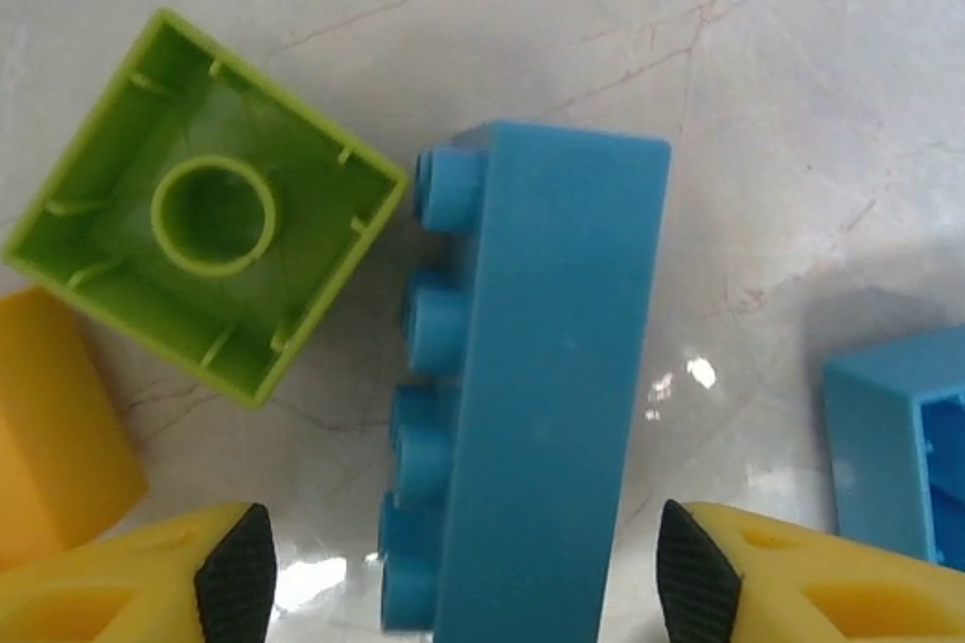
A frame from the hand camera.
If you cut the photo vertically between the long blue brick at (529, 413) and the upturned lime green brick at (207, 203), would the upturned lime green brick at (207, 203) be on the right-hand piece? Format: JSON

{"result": "no"}

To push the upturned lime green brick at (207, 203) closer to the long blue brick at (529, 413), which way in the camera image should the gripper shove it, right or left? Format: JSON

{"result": "right"}

